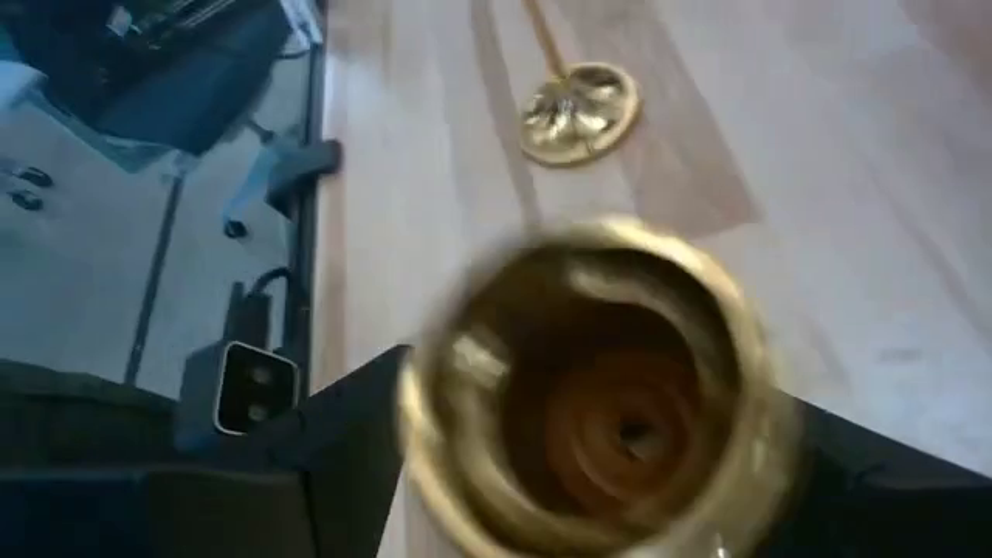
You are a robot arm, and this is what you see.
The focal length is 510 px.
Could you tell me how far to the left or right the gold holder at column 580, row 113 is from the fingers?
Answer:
right 29 mm
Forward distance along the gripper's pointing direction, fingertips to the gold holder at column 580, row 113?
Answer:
about 170 mm
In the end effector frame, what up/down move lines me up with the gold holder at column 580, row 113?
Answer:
up 46 mm
